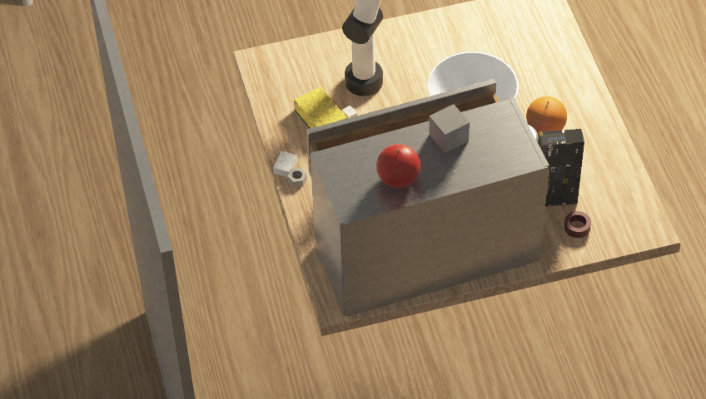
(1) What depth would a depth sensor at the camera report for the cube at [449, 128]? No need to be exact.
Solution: Around 347 cm.
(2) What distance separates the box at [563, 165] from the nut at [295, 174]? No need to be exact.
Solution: It comes to 52 cm.
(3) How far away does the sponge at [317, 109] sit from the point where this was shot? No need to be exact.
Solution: 390 cm.
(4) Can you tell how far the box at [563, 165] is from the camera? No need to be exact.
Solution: It's roughly 368 cm from the lens.
